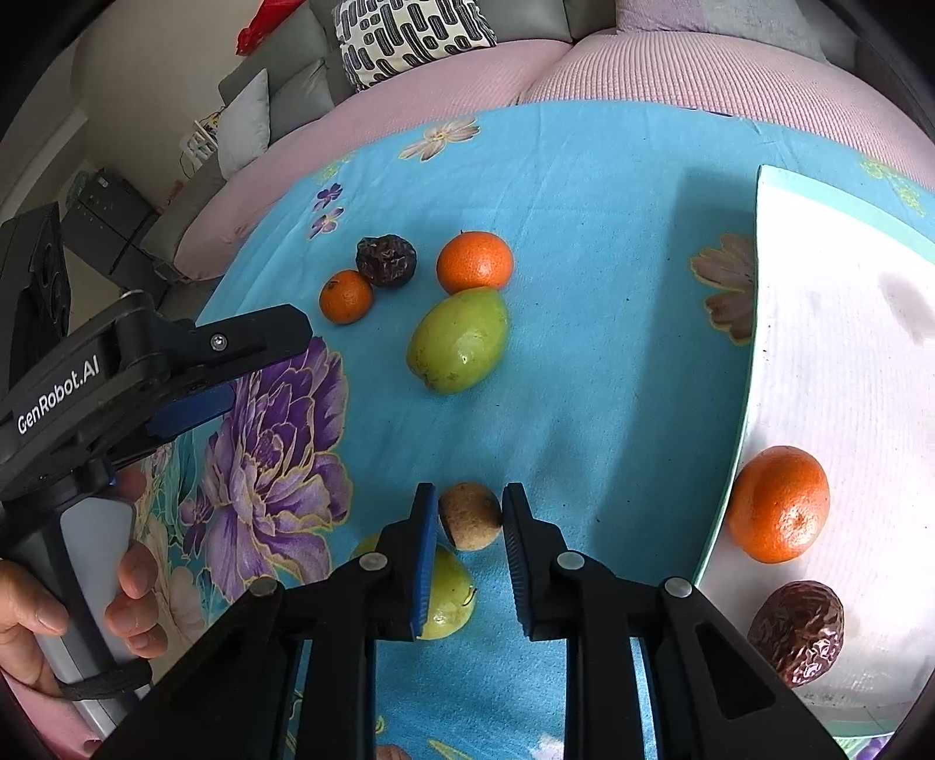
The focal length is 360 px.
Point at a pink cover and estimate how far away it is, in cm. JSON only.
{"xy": [319, 144], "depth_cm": 52.0}
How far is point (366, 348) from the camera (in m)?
0.202
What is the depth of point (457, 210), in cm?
22.2
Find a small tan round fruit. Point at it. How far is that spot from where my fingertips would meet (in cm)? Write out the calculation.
Where the fingertips would meet: pixel (468, 500), depth ≈ 12.9 cm
Small tan round fruit: pixel (468, 507), depth ≈ 12.2 cm
Forward = object depth − fingertip depth = 12.2 − 12.9 = -0.7 cm
Right of the fingertips ≈ 0.0 cm
Down from the fingertips ≈ 0.0 cm
Distance = √(forward² + right² + down²) = √((-0.7)² + 0.0² + 0.0²) = 0.7 cm
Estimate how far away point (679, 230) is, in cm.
14.8
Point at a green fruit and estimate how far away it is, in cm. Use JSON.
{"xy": [459, 341], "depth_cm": 14.1}
